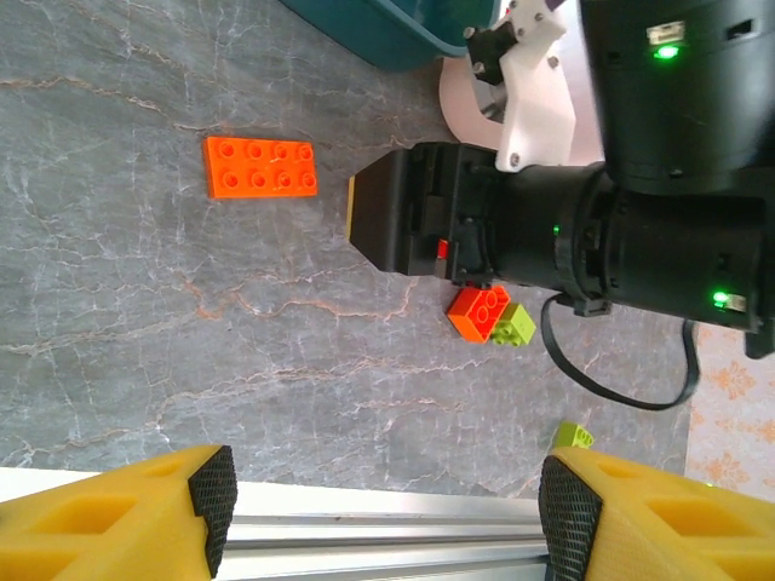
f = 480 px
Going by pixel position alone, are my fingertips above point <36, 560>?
Yes.
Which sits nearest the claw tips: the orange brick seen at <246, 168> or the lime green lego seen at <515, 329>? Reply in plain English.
Of the orange brick seen at <246, 168> and the lime green lego seen at <515, 329>, the manipulator's fingertips sit nearer to the orange brick.
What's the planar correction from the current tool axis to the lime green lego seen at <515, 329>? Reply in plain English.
The in-plane displacement from the gripper axis to the lime green lego seen at <515, 329> amounts to 10.2 cm to the right and 12.1 cm down.
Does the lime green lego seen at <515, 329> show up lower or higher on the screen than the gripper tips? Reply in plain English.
In the photo, the lime green lego seen at <515, 329> appears higher than the gripper tips.
